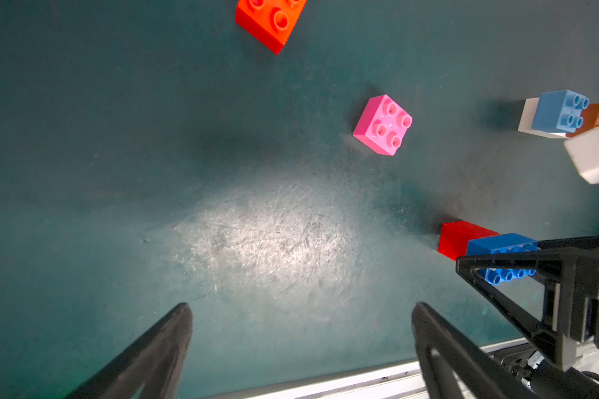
Which answer, right or left, is the true side of the gripper where the pink square brick located at [385, 122] sits in the camera view?
Right
Would an arrow drawn from the gripper pointing away from the blue brick located at [560, 107] aim to the left or right?
Left
After the wrist spins the camera 360 degrees about its viewing axis, where does the blue brick located at [560, 107] appear, right or left?
Right
